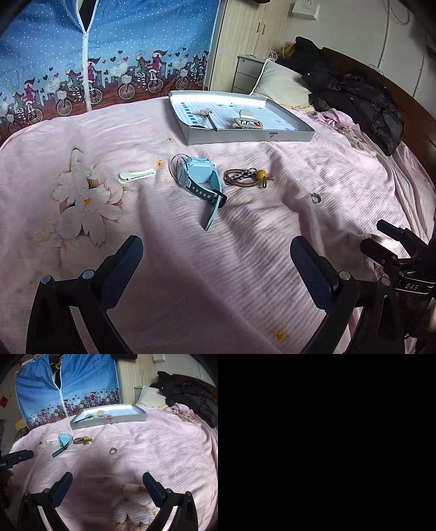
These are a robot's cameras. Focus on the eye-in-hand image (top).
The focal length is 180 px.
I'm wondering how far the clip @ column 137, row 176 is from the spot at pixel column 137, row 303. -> Roughly 16.8 centimetres.
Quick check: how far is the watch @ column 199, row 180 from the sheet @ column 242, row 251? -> Roughly 12.3 centimetres.
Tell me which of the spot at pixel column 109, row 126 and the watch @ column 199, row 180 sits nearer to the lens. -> The watch @ column 199, row 180.
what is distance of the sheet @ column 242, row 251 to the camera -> Roughly 17.5 centimetres.
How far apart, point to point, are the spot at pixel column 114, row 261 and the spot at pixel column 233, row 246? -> Roughly 13.7 centimetres.
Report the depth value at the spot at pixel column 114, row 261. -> Roughly 6.8 centimetres.
